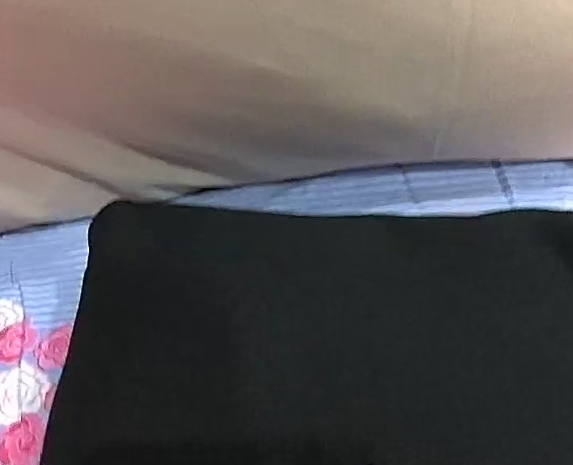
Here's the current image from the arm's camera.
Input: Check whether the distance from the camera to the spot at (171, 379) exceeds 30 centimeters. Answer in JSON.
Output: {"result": false}
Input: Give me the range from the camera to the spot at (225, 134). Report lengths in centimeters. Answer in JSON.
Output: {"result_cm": 25.8}
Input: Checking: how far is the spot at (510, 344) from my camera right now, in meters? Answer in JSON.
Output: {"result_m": 0.167}
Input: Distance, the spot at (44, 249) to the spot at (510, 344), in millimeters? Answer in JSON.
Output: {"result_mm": 271}
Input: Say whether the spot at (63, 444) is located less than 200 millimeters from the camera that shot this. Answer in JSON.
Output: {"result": true}
